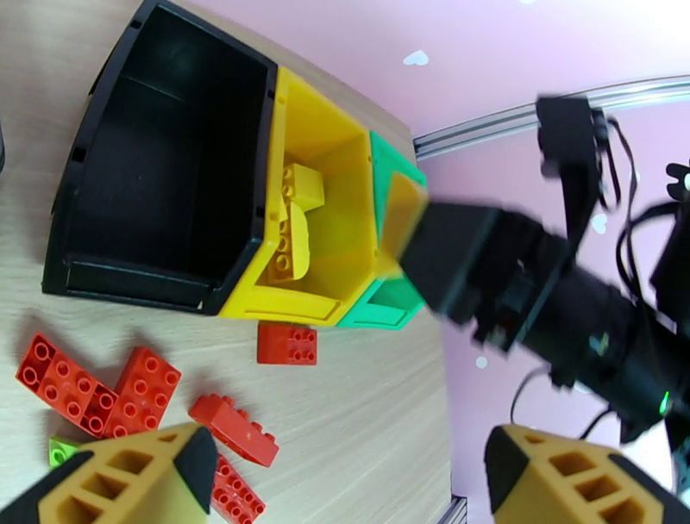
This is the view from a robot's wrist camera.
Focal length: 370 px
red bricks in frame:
yes
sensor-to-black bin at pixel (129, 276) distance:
17cm
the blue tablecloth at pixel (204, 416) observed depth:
not in this picture
